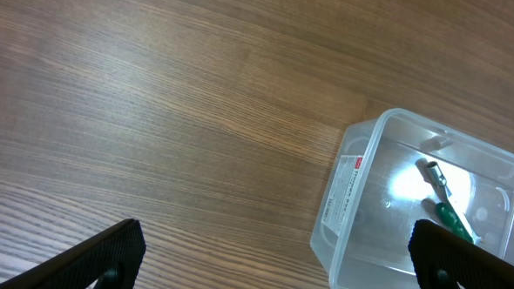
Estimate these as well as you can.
State the distance between the gripper fingertips and the container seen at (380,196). Give it in centimeters. Return JSON. -> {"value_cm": 30.7}
